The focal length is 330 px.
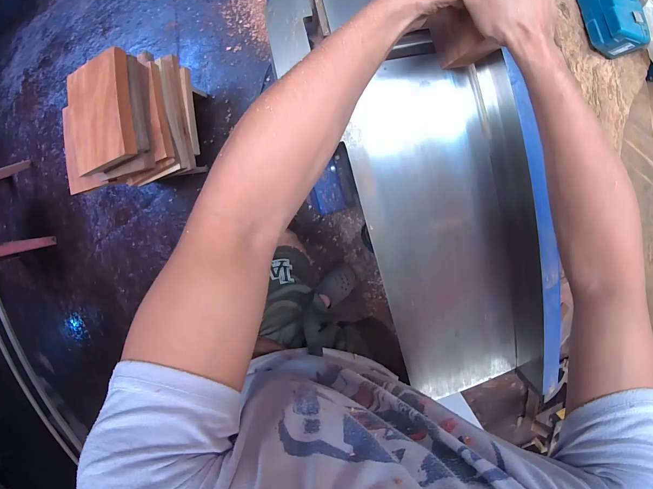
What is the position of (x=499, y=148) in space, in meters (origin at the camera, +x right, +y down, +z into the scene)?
(0.243, -0.135, 0.413)

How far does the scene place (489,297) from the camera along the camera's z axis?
50.4cm

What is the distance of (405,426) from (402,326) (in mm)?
263

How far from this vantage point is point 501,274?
1.611 feet

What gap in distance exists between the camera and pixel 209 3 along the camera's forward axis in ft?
3.45

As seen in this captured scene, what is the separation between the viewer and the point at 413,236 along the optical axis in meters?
0.47

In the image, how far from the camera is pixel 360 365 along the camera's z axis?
21.45 inches

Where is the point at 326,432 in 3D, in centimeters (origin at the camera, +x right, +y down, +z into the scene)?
(-0.4, 13.3, 20.8)

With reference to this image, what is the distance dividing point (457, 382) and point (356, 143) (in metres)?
0.46

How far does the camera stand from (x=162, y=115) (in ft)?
2.52

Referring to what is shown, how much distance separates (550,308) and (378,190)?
307 mm

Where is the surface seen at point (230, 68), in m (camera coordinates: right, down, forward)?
(-0.384, -0.643, 1.090)

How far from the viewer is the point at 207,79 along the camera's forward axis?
1098 mm

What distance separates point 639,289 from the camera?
181 millimetres

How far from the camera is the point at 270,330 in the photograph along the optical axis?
0.58m
